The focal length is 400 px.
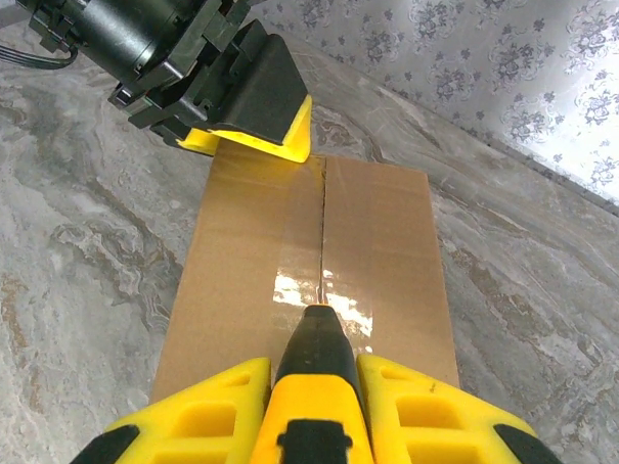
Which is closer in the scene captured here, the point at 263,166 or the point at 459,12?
the point at 263,166

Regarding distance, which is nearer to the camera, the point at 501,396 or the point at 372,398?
the point at 372,398

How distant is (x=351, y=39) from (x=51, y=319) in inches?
20.55

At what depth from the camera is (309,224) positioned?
0.218 m

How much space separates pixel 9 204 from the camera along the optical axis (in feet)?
1.223

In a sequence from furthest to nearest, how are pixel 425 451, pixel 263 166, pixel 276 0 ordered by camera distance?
pixel 276 0 → pixel 263 166 → pixel 425 451

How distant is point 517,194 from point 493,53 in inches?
7.03

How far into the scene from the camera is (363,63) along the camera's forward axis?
602 millimetres

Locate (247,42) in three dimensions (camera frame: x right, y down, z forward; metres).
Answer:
(-0.031, -0.095, 0.198)

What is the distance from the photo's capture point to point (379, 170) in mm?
249

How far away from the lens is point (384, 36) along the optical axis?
0.557m

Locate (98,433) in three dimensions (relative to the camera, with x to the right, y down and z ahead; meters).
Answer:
(-0.152, 0.145, 0.285)

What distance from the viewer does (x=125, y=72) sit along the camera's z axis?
0.191 m

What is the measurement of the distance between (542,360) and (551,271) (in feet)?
0.363

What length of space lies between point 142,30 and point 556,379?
42.6cm

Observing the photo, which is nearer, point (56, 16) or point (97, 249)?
point (56, 16)

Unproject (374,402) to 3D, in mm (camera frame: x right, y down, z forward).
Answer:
(12, 30, 71)

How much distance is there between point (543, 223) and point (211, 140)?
1.372ft

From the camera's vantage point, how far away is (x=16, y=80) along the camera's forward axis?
0.463m

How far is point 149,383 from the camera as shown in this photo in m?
0.309

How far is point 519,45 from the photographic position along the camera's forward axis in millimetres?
472

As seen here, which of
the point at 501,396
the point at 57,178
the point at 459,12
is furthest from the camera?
the point at 459,12

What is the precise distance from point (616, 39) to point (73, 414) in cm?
61.5
